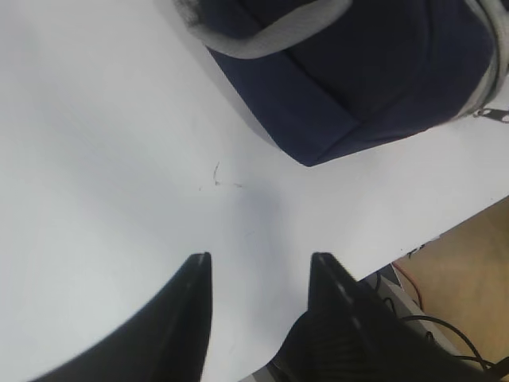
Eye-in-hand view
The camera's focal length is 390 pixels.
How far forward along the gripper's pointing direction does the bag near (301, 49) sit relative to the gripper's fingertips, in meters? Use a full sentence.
In the gripper's forward direction, the gap from the tips to the bag near (301, 49) measures 0.130 m.
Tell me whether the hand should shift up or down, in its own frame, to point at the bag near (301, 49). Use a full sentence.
In the gripper's own frame, pointing straight at the bag near (301, 49) requires the gripper to move up.
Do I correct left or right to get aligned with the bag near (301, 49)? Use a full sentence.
In the photo, the bag near (301, 49) is found to the right of the gripper.
